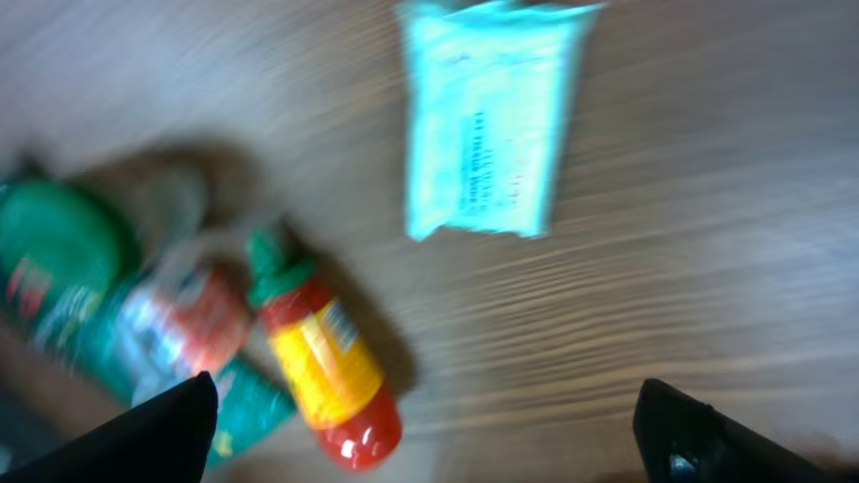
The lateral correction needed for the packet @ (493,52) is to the right.
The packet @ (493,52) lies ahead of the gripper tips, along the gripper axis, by 0.15 m.
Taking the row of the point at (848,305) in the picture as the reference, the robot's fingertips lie below it.
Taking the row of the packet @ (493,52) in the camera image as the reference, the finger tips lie below it.
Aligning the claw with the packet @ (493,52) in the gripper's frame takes 0.03 m right and 0.07 m up.
